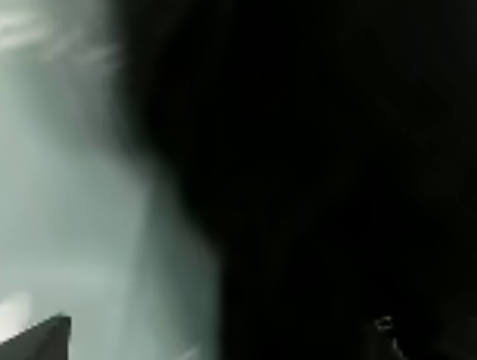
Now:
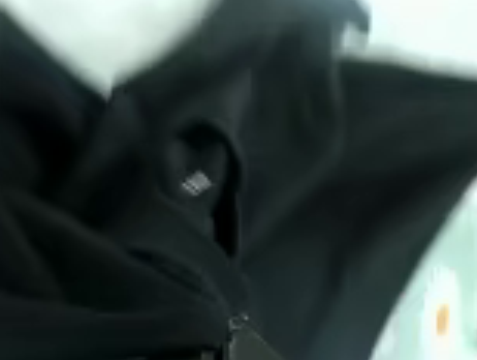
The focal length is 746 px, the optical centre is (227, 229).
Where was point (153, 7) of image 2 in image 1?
out of view
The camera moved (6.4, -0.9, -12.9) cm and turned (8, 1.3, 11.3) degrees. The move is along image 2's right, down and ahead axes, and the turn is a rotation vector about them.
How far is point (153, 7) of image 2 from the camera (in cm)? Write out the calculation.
Match in image 1: out of view, so can't triangulate
Depth by eye ≈ 42.6 cm
